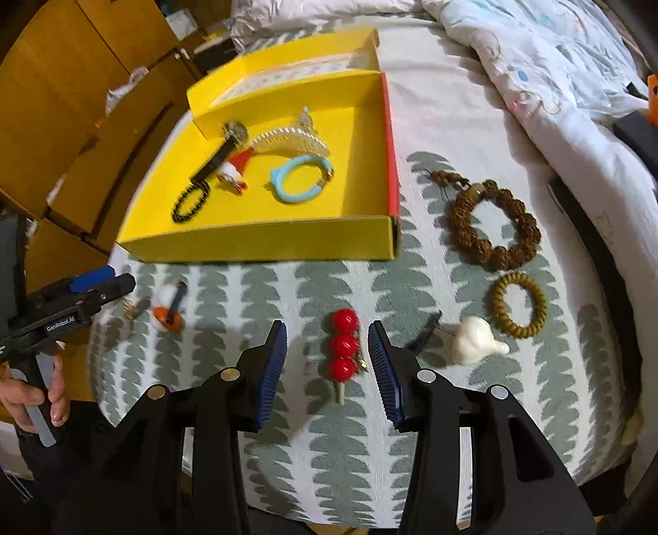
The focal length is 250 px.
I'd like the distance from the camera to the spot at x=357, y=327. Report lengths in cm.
18.4cm

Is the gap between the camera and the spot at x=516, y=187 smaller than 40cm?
Yes

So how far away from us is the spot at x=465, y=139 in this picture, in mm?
242mm

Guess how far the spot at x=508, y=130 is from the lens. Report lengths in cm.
23.2cm

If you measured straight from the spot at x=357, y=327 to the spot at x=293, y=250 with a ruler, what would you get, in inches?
3.1in

